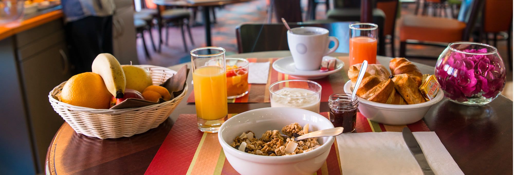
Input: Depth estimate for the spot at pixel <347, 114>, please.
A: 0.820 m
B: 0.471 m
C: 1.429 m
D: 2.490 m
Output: A
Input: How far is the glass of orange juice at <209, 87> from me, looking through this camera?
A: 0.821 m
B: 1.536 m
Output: A
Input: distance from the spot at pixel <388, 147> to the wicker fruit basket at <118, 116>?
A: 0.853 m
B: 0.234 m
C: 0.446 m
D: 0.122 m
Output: C
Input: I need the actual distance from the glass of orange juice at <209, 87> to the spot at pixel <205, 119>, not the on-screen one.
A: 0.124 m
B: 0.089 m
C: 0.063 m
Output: C
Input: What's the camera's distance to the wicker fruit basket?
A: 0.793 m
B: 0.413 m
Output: A
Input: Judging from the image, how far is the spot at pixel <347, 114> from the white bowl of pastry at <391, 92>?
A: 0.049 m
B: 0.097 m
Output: B
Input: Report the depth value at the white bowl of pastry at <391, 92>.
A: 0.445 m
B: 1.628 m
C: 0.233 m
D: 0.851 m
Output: D
